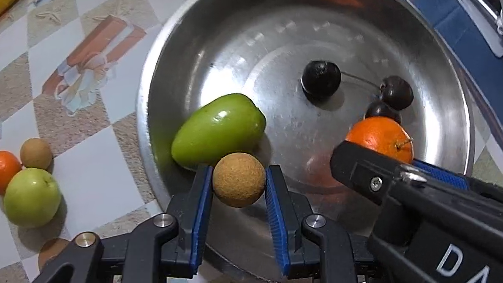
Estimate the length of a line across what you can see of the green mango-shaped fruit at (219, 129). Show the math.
Actual size ≈ 5.4 cm
Opposite edges: (171, 148), (262, 113)
Size in the image = √((262 − 171)² + (148 − 113)²) = 97 px
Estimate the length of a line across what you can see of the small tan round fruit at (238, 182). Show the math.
Actual size ≈ 2.5 cm
Opposite edges: (238, 152), (238, 207)
Size in the image = 207 − 152 = 55 px
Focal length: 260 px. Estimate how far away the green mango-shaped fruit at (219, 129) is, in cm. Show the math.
Depth = focal length × actual size ÷ size in the image = 260 × 5.4 ÷ 97 = 14.5 cm
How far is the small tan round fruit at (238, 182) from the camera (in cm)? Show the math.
Depth = focal length × actual size ÷ size in the image = 260 × 2.5 ÷ 55 = 11.8 cm
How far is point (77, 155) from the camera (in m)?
0.162
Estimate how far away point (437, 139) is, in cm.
15.5
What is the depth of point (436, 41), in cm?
16.1
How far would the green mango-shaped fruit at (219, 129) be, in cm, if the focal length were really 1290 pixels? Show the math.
Depth = focal length × actual size ÷ size in the image = 1290 × 5.4 ÷ 97 = 71.8 cm
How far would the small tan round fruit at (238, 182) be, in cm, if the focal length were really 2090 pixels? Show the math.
Depth = focal length × actual size ÷ size in the image = 2090 × 2.5 ÷ 55 = 95.0 cm
